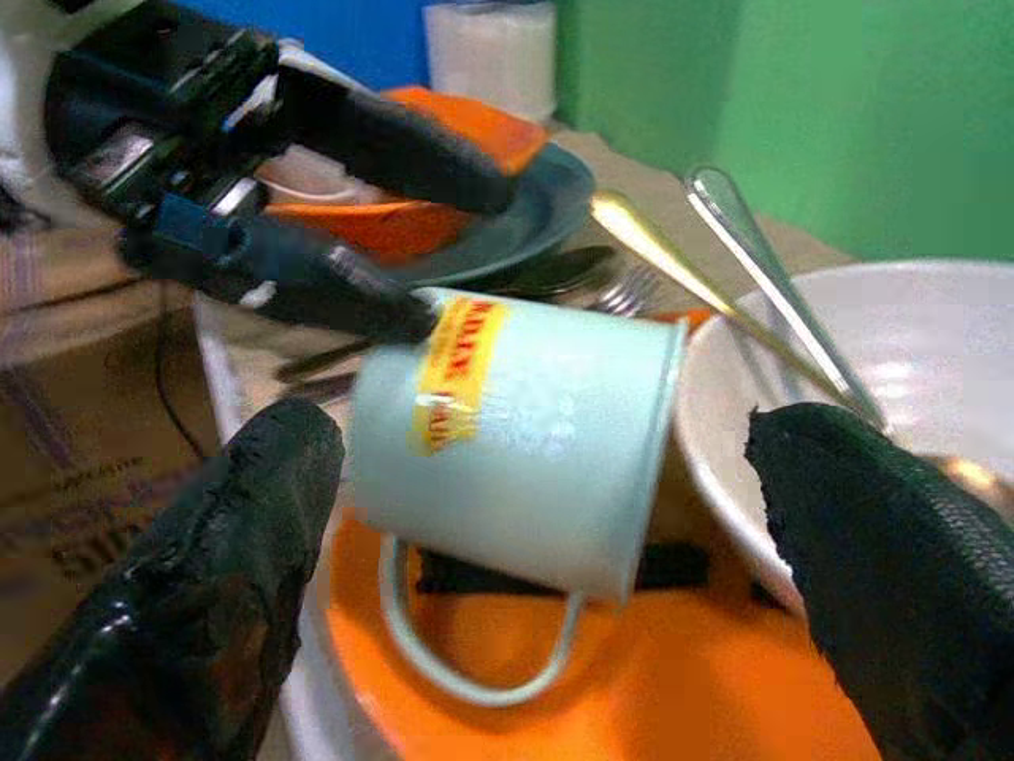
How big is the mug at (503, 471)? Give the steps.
Real span ≈ 10.1 cm
Edge pixels: (471, 701), (528, 303)
Apparent span = √((528 - 471)² + (701 - 303)²) = 402 px
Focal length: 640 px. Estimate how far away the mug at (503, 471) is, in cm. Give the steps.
Depth = focal length · real span / apparent span = 640 · 10.1 / 402 = 16.1 cm
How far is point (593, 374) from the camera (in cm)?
15.6
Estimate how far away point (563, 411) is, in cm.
15.3
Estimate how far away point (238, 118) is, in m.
0.184
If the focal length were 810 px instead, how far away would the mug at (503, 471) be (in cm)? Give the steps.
Depth = focal length · real span / apparent span = 810 · 10.1 / 402 = 20.4 cm
